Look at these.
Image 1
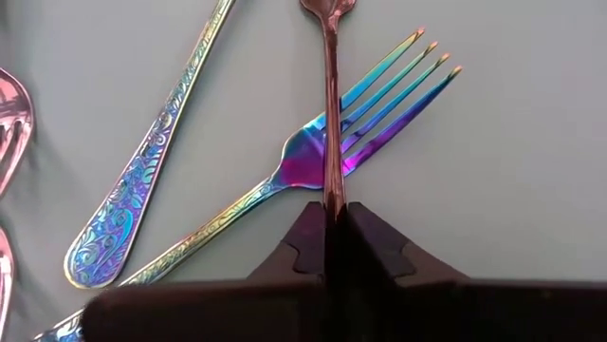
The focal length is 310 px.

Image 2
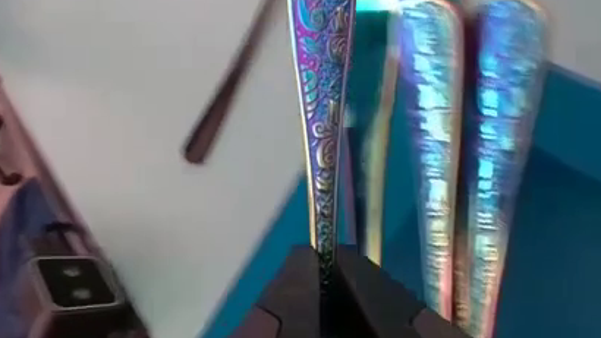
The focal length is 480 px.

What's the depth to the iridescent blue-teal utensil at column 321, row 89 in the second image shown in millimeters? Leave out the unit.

104

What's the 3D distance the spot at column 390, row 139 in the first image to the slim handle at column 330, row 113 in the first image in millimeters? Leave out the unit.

24

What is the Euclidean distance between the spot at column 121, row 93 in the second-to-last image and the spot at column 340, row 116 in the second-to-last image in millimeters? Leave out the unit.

87

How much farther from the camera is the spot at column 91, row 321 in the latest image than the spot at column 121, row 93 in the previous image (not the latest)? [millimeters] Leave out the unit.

133

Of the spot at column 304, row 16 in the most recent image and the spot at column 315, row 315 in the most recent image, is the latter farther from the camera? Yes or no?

no

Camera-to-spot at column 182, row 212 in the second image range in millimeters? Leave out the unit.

270

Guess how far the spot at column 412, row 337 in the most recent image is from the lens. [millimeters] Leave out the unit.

65

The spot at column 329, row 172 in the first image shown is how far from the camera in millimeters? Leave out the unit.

109

